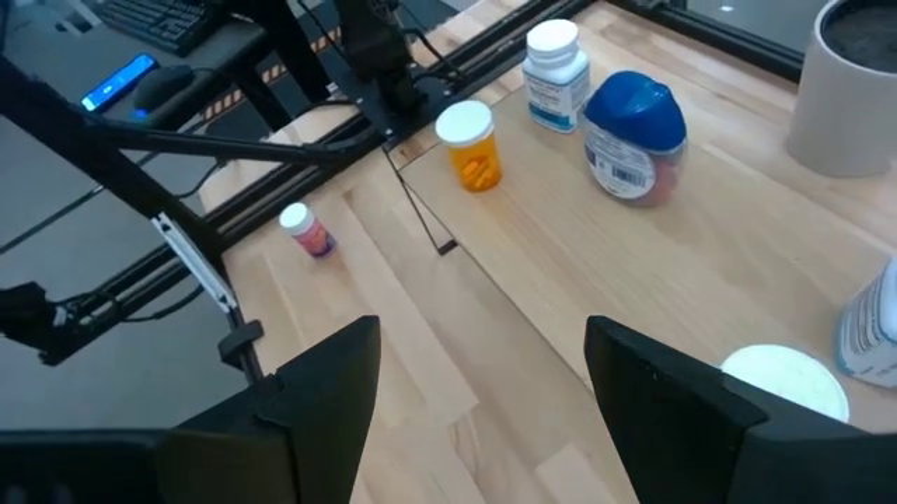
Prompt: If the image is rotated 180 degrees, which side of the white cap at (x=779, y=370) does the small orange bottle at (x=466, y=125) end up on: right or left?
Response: right

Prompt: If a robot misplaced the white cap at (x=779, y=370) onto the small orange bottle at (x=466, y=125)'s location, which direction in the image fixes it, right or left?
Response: right

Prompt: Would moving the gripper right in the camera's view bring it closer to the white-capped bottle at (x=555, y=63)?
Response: yes

